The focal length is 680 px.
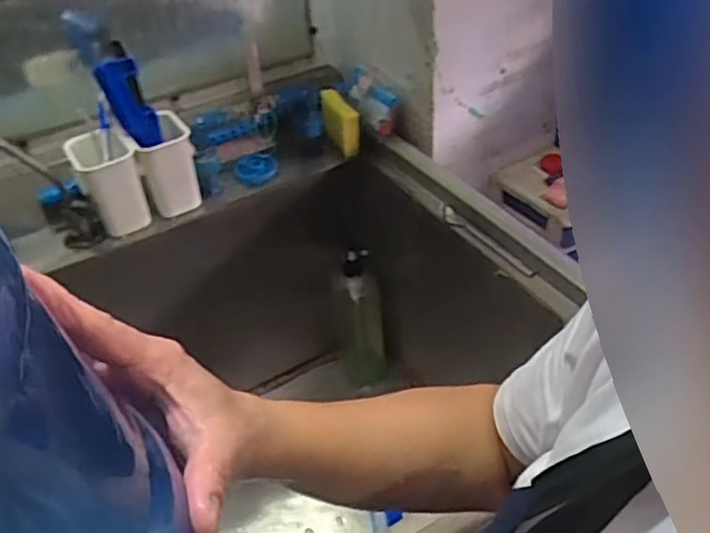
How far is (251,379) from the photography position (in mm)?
1125

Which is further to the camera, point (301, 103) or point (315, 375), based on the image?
point (315, 375)

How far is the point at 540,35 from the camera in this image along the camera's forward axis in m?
0.928

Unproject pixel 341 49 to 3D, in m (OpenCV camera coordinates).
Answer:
(-0.021, -0.346, 1.077)

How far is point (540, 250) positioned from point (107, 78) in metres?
0.554

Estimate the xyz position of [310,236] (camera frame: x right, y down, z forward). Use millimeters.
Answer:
(-66, -45, 1010)

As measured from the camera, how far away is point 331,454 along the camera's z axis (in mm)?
389

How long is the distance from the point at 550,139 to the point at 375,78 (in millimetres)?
302

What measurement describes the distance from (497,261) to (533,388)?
1.359ft

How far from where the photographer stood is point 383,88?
3.108 feet

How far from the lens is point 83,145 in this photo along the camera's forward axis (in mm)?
843

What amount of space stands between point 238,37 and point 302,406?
0.778 m

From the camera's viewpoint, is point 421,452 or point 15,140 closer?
point 421,452

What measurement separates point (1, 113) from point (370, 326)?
1.958 ft

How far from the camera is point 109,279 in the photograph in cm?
89.8

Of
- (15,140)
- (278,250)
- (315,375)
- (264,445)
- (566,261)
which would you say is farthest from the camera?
(315,375)

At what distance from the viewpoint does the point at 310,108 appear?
0.961m

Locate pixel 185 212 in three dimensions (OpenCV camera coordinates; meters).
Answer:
(-0.229, -0.073, 0.912)

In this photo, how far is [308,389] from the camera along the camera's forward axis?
1.175 m

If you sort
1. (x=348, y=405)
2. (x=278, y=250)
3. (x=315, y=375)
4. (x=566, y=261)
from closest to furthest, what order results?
(x=348, y=405) < (x=566, y=261) < (x=278, y=250) < (x=315, y=375)

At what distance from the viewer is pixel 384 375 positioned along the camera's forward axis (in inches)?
47.78

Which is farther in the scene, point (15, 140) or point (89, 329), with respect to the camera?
point (15, 140)

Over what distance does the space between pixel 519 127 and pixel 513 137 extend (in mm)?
17
